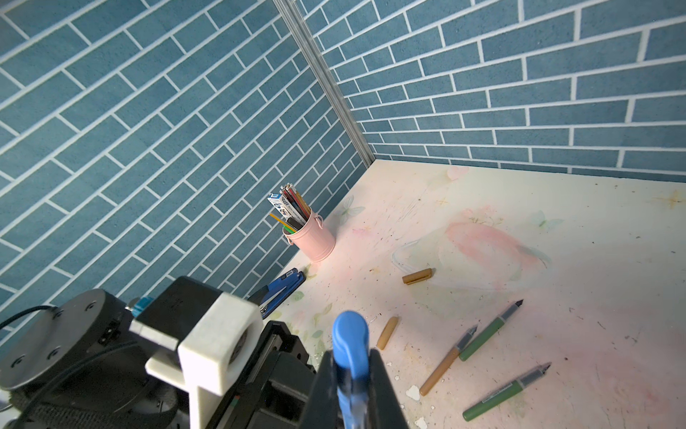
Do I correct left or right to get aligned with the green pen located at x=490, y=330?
Right!

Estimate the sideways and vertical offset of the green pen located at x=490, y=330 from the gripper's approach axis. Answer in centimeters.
The gripper should go 20.8 centimeters to the right and 20.1 centimeters down.

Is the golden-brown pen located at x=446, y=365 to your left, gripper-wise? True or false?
false

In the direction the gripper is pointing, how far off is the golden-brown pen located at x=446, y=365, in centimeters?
I'd say 16.6 centimeters.

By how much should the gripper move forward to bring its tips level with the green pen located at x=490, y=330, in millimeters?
188 millimeters or so.

